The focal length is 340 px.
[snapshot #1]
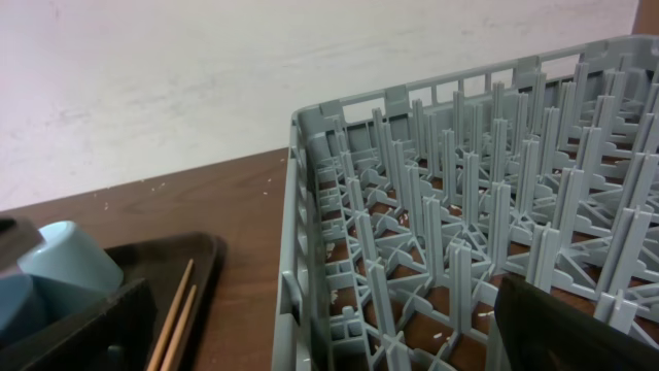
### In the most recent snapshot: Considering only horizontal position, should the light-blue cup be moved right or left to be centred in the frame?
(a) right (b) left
a

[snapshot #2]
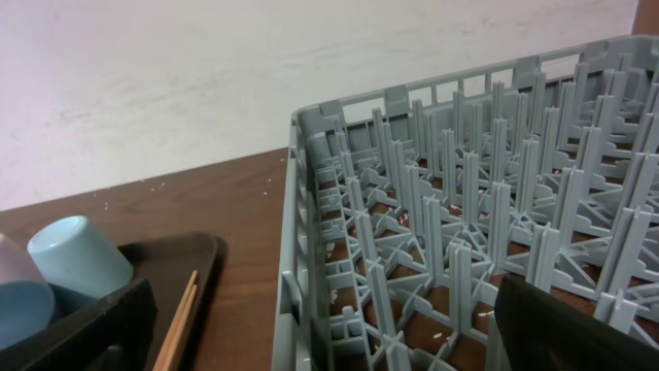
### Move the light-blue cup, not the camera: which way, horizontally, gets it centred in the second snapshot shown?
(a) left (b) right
b

